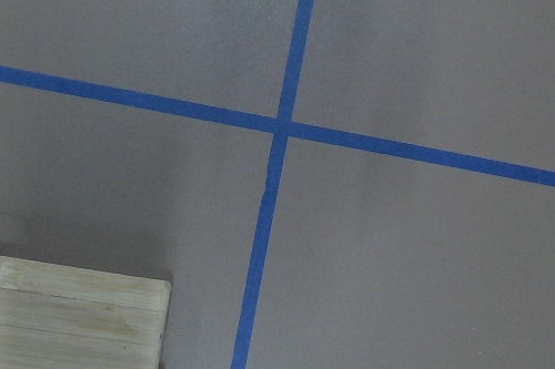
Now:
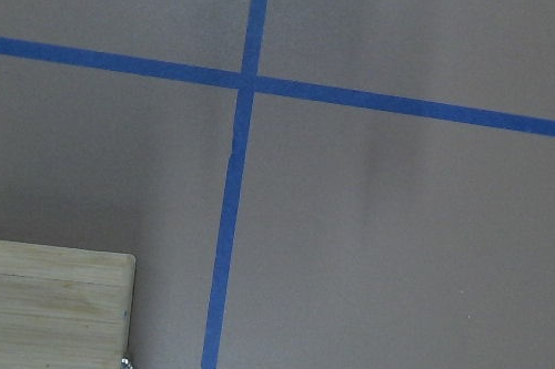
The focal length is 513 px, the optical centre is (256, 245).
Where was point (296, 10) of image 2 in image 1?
[329, 64]
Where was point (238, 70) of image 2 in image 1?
[274, 116]
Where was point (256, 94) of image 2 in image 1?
[290, 138]
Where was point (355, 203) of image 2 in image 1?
[377, 241]
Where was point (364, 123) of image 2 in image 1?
[387, 168]
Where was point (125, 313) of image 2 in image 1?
[161, 335]
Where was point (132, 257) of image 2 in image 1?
[168, 284]
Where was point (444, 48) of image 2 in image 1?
[463, 103]
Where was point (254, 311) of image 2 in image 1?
[279, 339]
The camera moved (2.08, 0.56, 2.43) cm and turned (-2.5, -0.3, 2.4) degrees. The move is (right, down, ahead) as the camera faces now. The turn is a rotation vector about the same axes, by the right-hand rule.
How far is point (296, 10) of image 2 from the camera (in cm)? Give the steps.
Same point in image 1: (329, 64)
Lens distortion: small
Without the rotation = (329, 64) rotated by (2.5, 0.3, -2.4) degrees = (325, 35)
Parallax in x = 325 - 296 = 29 px
Pixels from centre = 325 - 256 = 69 px
Depth = (focal length * move right - pixels from centre * move ahead) / parallax = (513 * 2.08 - 69 * 2.43) / 29 = (1067.04 - 167.67) / 29 = 899.37 / 29 = 31.0 cm
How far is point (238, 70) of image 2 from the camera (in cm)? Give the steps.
Same point in image 1: (274, 116)
Lens distortion: small
Without the rotation = (274, 116) rotated by (2.5, 0.3, -2.4) degrees = (271, 91)
Parallax in x = 271 - 238 = 33 px
Pixels from centre = 271 - 256 = 15 px
Depth = (focal length * move right - pixels from centre * move ahead) / parallax = (513 * 2.08 - 15 * 2.43) / 33 = (1067.04 - 36.45) / 33 = 1030.59 / 33 = 31.2 cm
